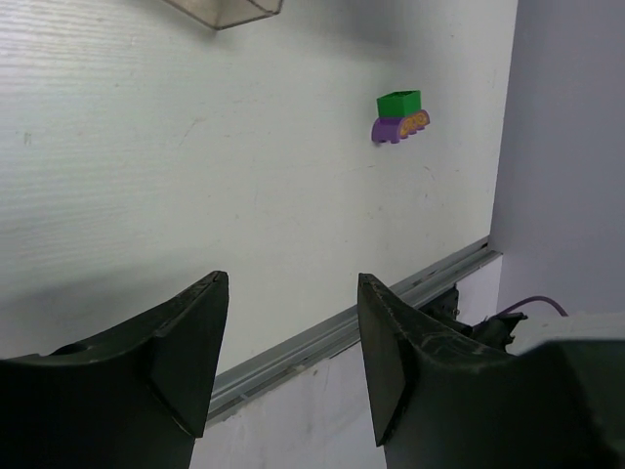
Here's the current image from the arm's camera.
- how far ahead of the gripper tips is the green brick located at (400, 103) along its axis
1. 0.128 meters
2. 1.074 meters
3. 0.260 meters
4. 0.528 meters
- 3
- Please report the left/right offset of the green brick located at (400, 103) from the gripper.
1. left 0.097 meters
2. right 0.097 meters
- 2
